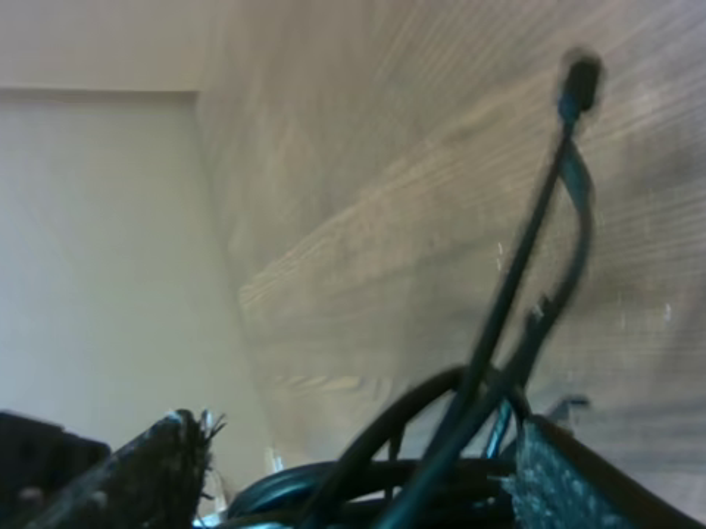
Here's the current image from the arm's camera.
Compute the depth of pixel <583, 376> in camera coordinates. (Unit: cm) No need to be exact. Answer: 24 centimetres
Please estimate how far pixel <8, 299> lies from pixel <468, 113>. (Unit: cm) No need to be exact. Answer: 80 centimetres
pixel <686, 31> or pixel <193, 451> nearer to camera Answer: Pixel <193, 451>
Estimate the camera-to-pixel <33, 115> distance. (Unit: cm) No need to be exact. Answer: 84 centimetres
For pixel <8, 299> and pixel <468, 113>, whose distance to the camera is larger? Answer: Pixel <8, 299>
